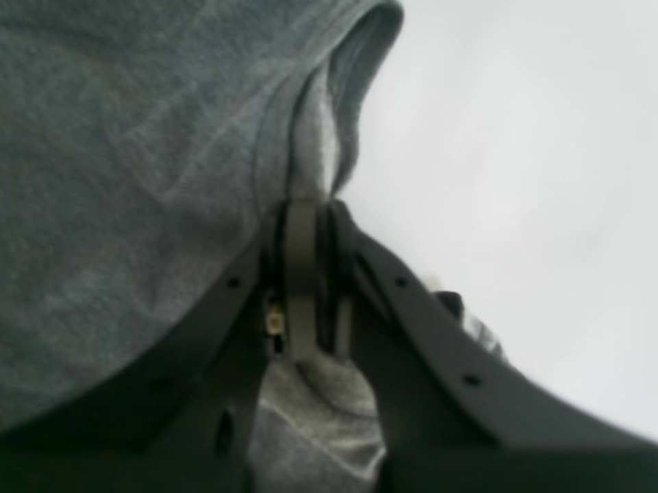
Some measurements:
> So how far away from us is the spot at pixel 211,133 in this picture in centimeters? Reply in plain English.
Somewhere near 12.5 cm.
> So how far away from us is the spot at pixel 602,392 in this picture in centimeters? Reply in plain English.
Somewhere near 17.5 cm.
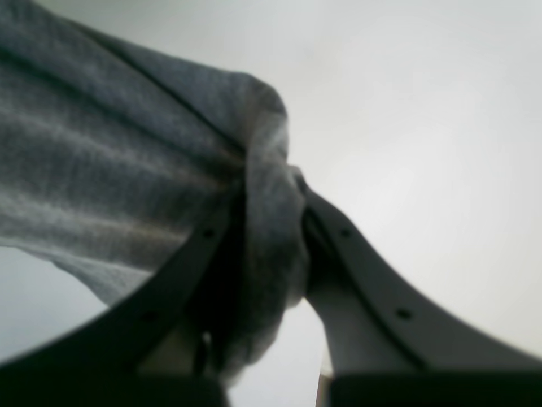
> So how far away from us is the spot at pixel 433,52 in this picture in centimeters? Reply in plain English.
Somewhere near 39.0 cm.
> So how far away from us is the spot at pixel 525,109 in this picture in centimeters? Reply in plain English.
Somewhere near 41.6 cm.
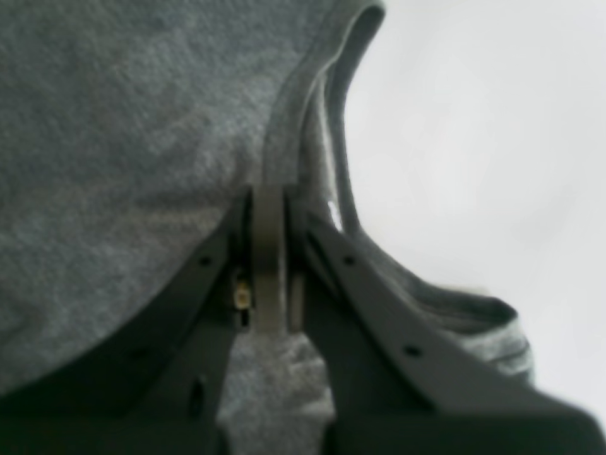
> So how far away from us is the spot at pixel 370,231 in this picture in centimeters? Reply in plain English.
Somewhere near 16.1 cm.
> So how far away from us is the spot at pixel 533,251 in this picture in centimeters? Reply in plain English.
Somewhere near 16.7 cm.
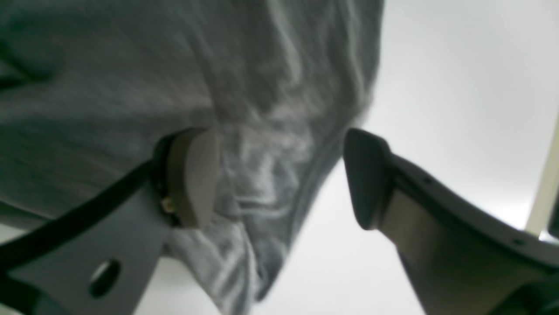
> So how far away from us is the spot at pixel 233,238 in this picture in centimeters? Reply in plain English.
Somewhere near 19.9 cm.
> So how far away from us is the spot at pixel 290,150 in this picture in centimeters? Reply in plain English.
Somewhere near 19.1 cm.
